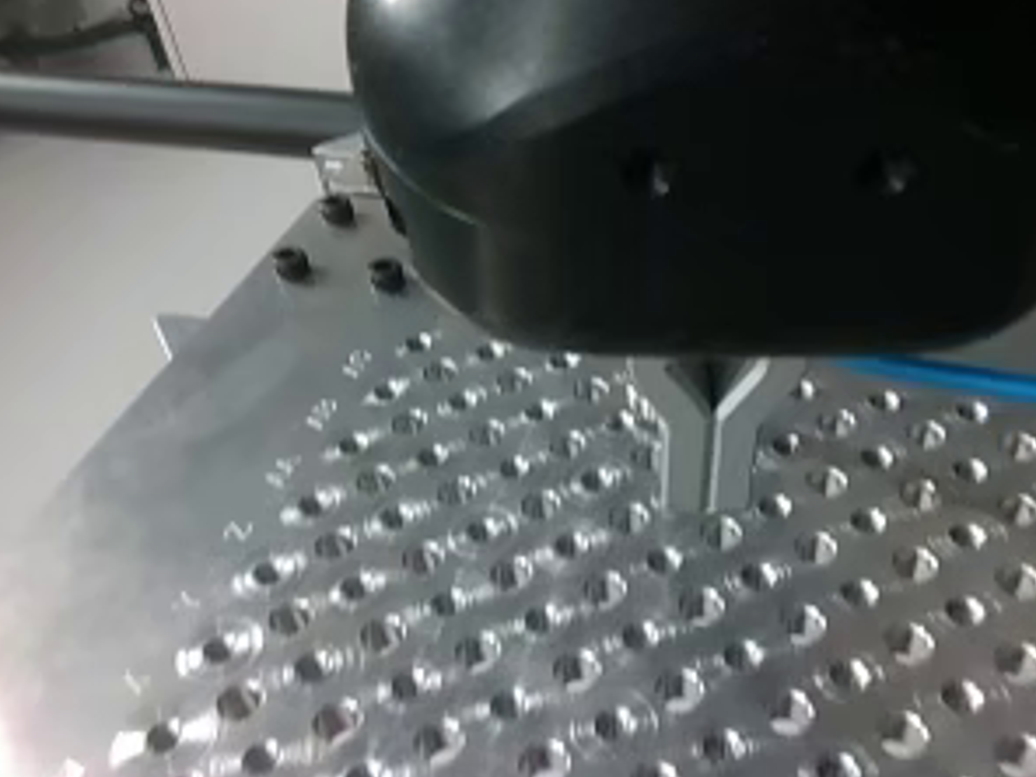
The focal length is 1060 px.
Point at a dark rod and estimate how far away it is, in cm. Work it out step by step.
Pixel: (253, 120)
Endpoints: (112, 138), (116, 83)
Size in the image = √((116 − 112)² + (138 − 83)²) = 55 px
Real size ≈ 2.4 cm
Distance = focal length × real size / size in the image = 1060 × 2.4 / 55 = 46.3 cm
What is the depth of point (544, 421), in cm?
25.3
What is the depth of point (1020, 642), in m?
0.20
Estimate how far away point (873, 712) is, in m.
0.19
